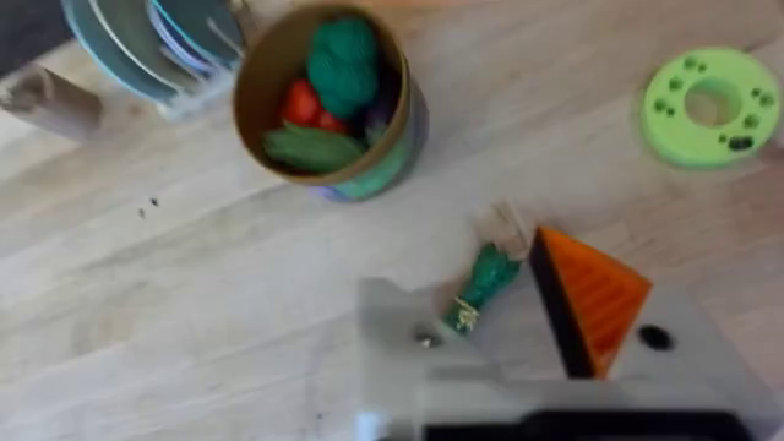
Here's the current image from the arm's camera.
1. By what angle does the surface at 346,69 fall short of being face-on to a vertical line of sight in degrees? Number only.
26
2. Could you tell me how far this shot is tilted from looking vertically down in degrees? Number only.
18
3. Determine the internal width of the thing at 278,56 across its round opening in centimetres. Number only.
13.4
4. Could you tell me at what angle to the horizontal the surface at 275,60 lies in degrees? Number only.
76
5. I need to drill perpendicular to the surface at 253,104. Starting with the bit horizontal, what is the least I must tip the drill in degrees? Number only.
10
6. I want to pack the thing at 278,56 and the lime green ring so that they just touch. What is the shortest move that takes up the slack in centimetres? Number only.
16.6
